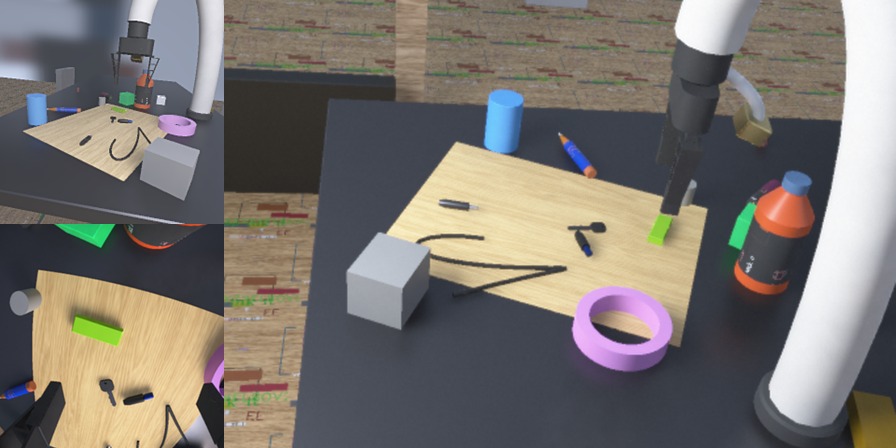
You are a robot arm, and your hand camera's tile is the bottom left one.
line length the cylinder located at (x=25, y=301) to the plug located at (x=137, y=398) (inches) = 7.1
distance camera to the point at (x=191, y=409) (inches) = 8.7
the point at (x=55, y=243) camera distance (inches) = 6.0
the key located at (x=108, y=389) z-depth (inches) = 8.3
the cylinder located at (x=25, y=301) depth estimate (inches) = 5.8
